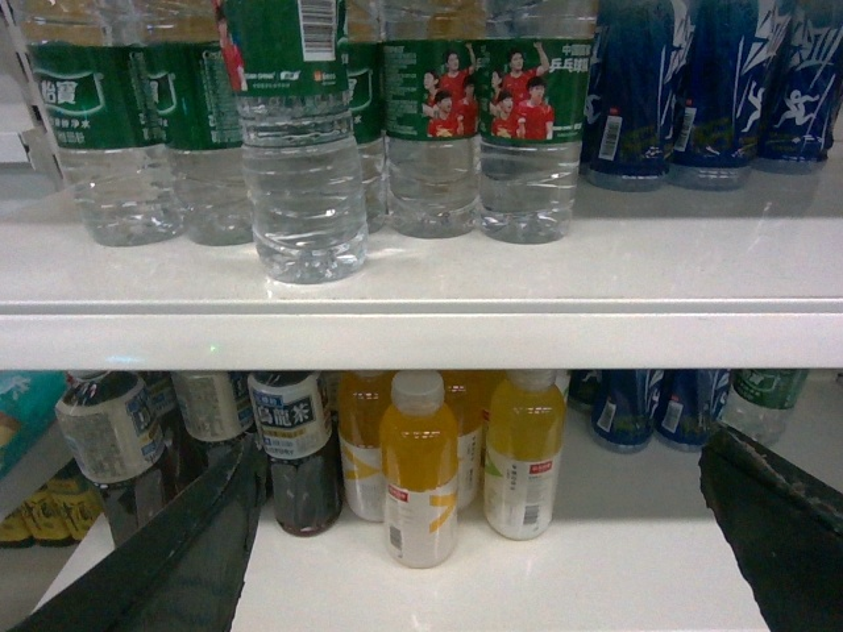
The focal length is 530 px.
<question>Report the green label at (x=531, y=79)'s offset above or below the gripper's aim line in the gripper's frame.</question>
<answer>up by 4.4 cm</answer>
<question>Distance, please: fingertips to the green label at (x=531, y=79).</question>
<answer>around 25.0 cm</answer>
